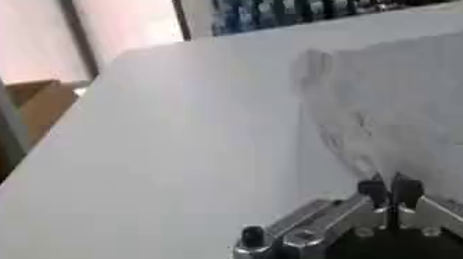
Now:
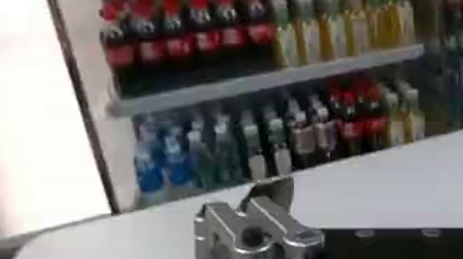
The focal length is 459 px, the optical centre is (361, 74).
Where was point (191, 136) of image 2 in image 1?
[262, 8]
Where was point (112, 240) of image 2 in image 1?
[184, 57]
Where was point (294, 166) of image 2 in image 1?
hidden
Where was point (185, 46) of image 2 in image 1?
out of view
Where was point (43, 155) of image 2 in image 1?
[138, 22]
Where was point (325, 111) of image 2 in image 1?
out of view
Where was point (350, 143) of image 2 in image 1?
hidden
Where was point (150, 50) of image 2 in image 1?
out of view
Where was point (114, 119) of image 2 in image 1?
out of view
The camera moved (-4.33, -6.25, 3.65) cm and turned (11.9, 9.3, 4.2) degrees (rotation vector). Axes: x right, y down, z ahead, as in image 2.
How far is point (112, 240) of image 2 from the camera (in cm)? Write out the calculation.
Match in image 1: (184, 57)
Lens distortion: small
With the camera's turn undone = (184, 57) rotated by (-11.9, -9.3, -4.2) degrees = (90, 173)
Shift in y = 173 - 240 = -67 px
Pixels from centre = 173 - 74 = 99 px
Depth = (focal length · move down - pixels from centre · move ahead) / shift = (459 · (-6.25) - 99 · 3.65) / (-67) = (-2868.75 - 361.35) / (-67) = -3230.1 / (-67) = 48.2 cm
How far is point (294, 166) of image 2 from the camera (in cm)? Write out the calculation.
Match in image 1: hidden, so can't triangulate
Estimated depth ≈ 137.9 cm
